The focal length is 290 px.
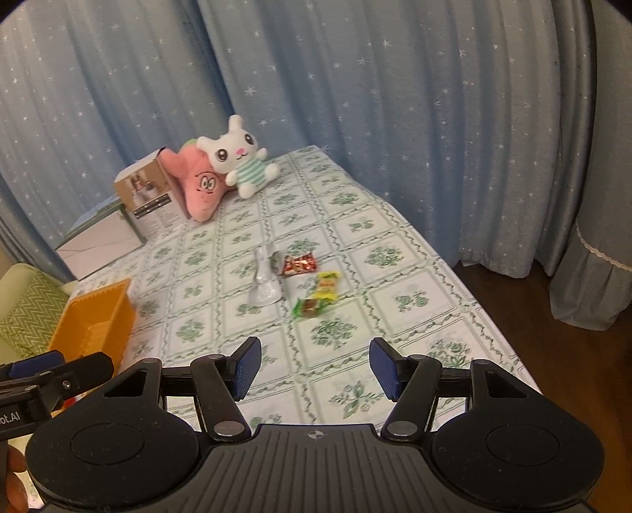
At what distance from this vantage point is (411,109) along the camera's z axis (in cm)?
74.1

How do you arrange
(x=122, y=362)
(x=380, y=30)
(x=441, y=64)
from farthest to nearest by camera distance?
(x=441, y=64) → (x=380, y=30) → (x=122, y=362)

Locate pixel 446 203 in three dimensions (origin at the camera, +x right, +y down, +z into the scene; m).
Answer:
(0.490, -0.264, 1.006)

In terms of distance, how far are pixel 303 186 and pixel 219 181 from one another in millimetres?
208

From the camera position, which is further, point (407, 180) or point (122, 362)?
point (407, 180)

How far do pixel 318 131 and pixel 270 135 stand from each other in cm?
14.9

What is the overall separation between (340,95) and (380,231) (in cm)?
54.8

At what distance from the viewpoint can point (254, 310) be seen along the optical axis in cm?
40.4

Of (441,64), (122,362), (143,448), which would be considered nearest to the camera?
(143,448)

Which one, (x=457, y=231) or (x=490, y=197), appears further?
(x=457, y=231)

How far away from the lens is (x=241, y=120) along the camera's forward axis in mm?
615

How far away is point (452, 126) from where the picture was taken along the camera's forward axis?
79.6 centimetres

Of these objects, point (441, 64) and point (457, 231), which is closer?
point (441, 64)

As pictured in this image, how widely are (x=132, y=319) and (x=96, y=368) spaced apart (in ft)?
1.23

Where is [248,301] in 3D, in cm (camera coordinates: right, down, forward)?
(-9.7, 4.0, 42.0)

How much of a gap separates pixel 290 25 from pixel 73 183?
0.99m

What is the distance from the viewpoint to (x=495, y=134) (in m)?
0.80

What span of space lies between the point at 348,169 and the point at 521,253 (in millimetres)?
812

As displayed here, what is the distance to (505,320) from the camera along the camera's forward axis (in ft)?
3.40

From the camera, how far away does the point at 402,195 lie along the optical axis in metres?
0.96

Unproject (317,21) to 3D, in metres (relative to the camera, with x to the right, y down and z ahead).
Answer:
(0.006, -0.689, 0.586)

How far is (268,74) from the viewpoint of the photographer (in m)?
0.65

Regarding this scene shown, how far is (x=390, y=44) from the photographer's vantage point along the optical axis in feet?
2.00
